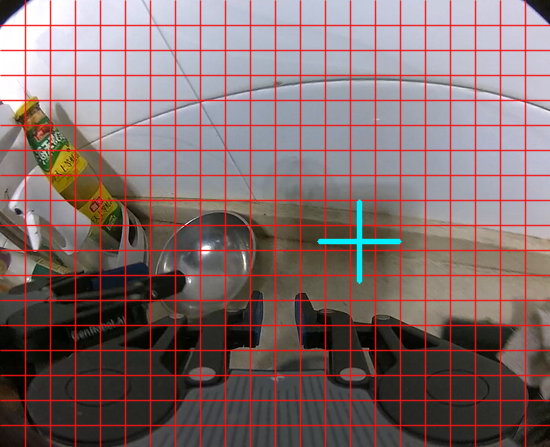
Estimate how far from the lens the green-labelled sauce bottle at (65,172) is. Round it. Somewhere near 0.23m.
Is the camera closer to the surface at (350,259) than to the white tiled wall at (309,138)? Nope
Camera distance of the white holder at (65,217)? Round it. 0.21m or so.
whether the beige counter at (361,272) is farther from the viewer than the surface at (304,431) Yep
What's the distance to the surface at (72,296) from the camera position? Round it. Estimated at 0.12m.
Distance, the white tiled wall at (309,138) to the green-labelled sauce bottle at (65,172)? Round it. Best guess: 0.30m.
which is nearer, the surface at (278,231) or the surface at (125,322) The surface at (125,322) is in front.
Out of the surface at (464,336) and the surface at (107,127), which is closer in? That's the surface at (464,336).
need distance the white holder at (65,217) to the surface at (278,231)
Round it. About 0.25m, straight-line.
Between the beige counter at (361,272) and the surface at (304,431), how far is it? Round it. I'd say 0.21m.
